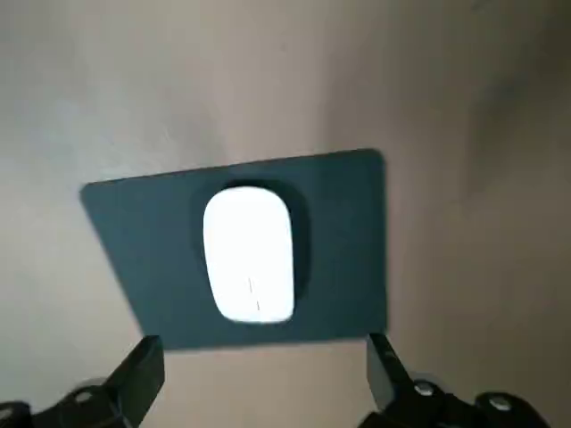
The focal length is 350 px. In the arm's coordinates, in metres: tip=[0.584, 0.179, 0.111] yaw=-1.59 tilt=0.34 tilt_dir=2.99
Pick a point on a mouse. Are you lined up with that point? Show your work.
Mouse: at (250, 251)
Where the gripper would land: (280, 240)
Error right in the image ≈ -0.021 m
Error up in the image ≈ -0.009 m
Image right, in the arm's axes = (cos(yaw), sin(yaw)) = (cos(-1.59), sin(-1.59)) = (-0.019, -1.000)
Image up, in the arm's axes = (-sin(yaw), cos(yaw)) = (1.000, -0.019)
Move = error right * image right + error up * image up = -0.021 * (-0.019, -1.000) + (-0.009) * (1.000, -0.019) = (-0.009, 0.021) m
Goal = tip + move = (0.584, 0.179) + (-0.009, 0.021) = (0.575, 0.200) m
Length of the move = sqrt((-0.009)^2 + 0.021^2) = 0.023 m
Lined up (within 0.02 m)? 0.023 >= 0.02, so no
